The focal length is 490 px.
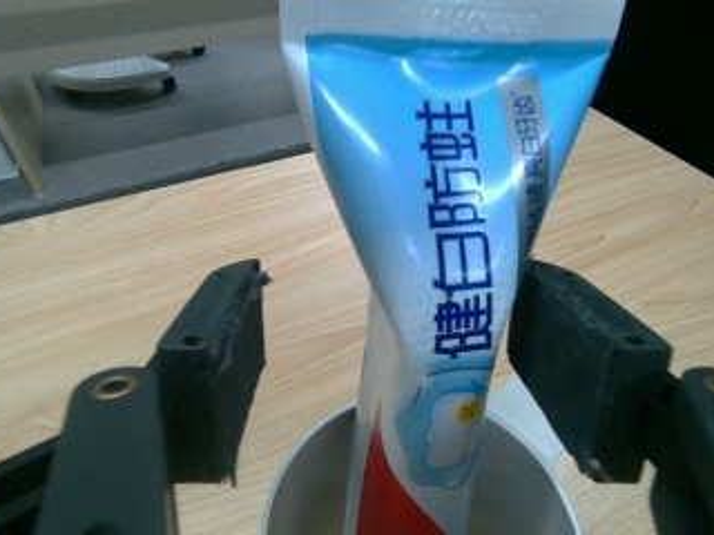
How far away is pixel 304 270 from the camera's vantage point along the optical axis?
31.1 cm

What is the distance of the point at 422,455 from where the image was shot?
8.0cm

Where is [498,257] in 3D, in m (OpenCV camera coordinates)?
(0.021, -0.002, 0.074)

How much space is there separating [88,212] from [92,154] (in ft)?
4.420

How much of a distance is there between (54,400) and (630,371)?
10.31 inches

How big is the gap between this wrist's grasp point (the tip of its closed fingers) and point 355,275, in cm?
19.6

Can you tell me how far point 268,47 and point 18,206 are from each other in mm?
1290

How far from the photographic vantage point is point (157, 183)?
1393 mm

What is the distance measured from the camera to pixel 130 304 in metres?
0.286

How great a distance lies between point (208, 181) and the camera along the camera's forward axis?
14.81 inches

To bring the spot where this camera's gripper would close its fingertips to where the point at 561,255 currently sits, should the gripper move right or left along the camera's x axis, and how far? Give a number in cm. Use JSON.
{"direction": "right", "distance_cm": 13.1}

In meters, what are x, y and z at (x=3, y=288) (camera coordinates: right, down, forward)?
(-0.221, 0.013, 0.291)

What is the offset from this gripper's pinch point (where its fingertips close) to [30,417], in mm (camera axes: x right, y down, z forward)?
(-167, 67, 118)

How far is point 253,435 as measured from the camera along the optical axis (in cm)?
23.0

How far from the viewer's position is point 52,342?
10.39 inches

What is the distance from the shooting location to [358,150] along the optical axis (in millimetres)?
75

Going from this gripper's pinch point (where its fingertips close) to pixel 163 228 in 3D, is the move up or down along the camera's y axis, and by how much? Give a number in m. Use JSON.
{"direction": "up", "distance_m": 0.035}

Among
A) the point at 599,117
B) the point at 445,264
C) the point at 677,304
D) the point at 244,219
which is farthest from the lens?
the point at 599,117

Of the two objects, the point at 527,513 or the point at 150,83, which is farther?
the point at 150,83

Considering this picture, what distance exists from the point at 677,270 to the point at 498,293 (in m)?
0.308

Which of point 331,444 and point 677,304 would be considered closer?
point 331,444

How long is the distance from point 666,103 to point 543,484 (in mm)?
1495

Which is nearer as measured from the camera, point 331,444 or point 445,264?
point 445,264

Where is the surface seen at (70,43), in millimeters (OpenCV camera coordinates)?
(-715, -559, 1168)

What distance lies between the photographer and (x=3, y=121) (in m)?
1.190

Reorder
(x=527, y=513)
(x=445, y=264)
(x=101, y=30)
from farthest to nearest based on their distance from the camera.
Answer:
(x=101, y=30) → (x=527, y=513) → (x=445, y=264)

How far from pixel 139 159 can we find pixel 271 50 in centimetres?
93.0
